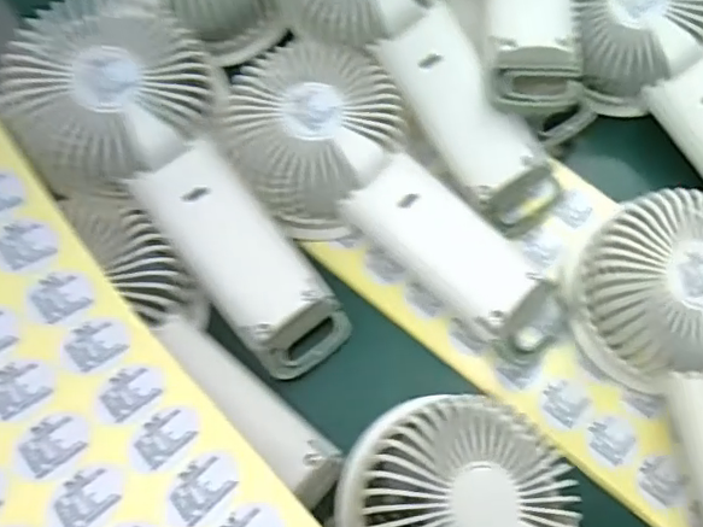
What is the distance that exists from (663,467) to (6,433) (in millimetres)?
252

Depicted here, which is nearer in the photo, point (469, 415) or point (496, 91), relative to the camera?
point (469, 415)

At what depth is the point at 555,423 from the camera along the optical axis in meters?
0.29

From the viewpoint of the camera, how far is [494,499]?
9.67 inches

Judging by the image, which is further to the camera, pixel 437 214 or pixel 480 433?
pixel 437 214

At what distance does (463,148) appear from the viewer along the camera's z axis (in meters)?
0.31

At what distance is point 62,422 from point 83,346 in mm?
28

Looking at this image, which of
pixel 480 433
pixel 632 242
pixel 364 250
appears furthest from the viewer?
pixel 364 250

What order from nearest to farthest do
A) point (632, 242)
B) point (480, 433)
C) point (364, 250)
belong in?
point (480, 433) → point (632, 242) → point (364, 250)

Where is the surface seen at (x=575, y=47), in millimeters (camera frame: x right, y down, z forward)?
(98, -95, 293)

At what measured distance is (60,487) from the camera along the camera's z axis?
0.21m

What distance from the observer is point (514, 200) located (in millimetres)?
312

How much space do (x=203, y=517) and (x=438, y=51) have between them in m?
0.21

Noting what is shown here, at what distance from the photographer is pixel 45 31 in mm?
285

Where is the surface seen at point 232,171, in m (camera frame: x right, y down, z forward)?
(-0.051, -0.039, 0.301)

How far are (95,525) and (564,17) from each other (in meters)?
0.27

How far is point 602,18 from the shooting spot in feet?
1.01

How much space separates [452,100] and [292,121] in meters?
0.07

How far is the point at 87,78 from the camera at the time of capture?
0.29m

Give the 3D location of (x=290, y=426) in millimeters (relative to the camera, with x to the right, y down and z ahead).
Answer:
(-24, 66, 282)

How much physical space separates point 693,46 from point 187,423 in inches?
10.58

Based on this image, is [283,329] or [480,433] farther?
[283,329]

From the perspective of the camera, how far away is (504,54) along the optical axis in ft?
0.95
